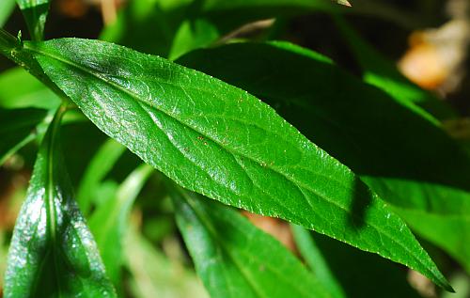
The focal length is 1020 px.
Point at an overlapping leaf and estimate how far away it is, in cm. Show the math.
Position in the image: (223, 144)
Opposite edges: (27, 46), (445, 283)
Span in the image = √((445 - 27)² + (283 - 46)²) = 481 px
True span ≈ 11.5 cm
Depth = focal length × true span / span in the image = 1020 × 11.5 / 481 = 24.4 cm
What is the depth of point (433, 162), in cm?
31.1
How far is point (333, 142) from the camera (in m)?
0.293
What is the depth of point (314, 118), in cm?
29.4
